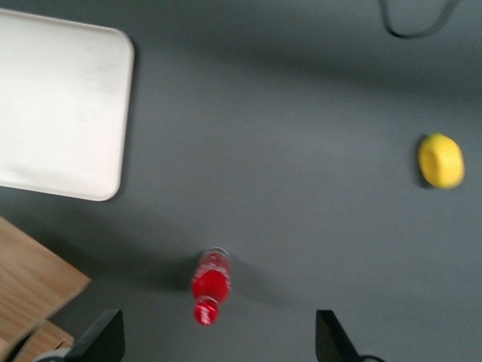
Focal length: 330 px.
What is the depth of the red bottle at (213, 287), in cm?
45.7
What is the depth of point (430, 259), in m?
0.568
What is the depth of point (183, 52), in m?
0.507
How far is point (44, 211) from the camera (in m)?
0.551
